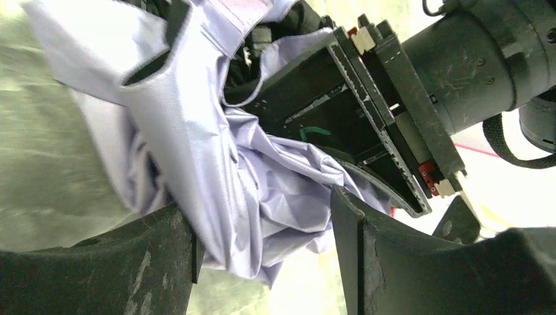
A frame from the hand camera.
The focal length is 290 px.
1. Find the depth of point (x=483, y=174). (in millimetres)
The range from the camera to point (x=483, y=174) is 521 mm.
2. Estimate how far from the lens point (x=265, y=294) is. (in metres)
The distance between the lens and point (x=265, y=294) is 0.25 m.
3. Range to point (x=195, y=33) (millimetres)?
The camera is separated from point (x=195, y=33) by 105 mm.
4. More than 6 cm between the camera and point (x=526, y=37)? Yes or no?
Yes.
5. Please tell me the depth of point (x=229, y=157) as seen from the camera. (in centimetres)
Looking through the camera, point (x=229, y=157) is about 12 cm away.
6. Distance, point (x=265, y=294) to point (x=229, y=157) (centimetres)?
The direct distance between point (x=265, y=294) and point (x=229, y=157) works out to 18 cm.
